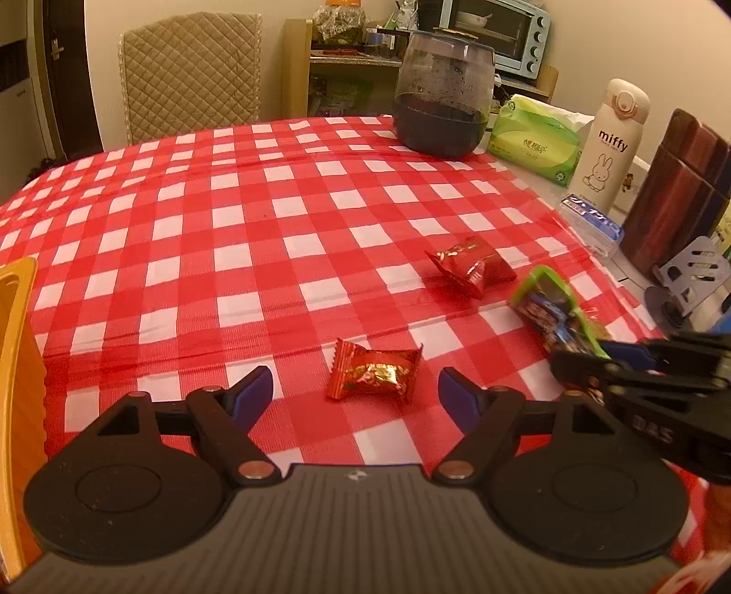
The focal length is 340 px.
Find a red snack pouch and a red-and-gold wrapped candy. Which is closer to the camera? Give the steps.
Red snack pouch: at (475, 265), depth ≈ 21.7 cm
Red-and-gold wrapped candy: at (373, 375), depth ≈ 16.6 cm
Comparison: 16.6 < 21.7
Answer: red-and-gold wrapped candy
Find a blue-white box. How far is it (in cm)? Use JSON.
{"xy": [591, 222], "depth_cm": 29.0}
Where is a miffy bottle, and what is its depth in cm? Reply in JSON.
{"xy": [610, 141], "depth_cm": 28.8}
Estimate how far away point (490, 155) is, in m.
0.446
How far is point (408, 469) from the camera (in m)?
0.060
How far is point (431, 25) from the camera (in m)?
0.827
